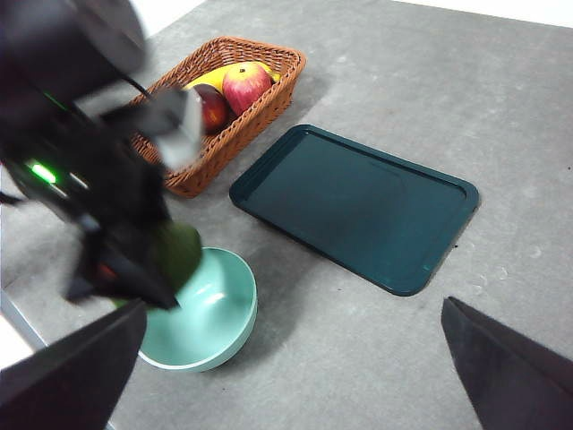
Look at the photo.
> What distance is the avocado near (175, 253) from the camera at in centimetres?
around 30.5 cm
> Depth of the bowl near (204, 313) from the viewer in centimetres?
around 41.3 cm
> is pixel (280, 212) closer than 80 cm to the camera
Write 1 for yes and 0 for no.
1
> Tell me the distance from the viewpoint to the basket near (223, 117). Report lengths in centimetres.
around 56.0 cm
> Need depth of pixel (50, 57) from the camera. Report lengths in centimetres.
around 19.3 cm
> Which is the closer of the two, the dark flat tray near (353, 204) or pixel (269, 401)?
pixel (269, 401)
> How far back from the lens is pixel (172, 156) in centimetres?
around 26.3 cm
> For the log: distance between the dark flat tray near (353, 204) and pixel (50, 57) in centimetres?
around 33.9 cm
